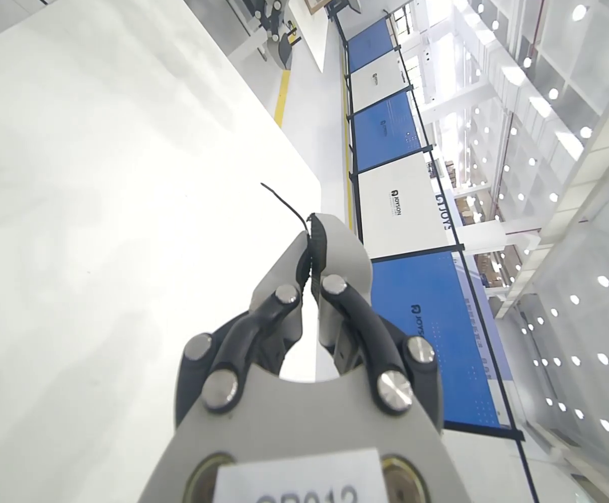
The distance between the lens and the surface at 513,297 is 4.67m.
The depth of the surface at 367,113 is 2.96m.
For the surface at 110,126 versus the surface at 514,13, the deeper object is the surface at 514,13.
As the crow flies, the surface at 514,13 to the surface at 89,274 is 5.52m.
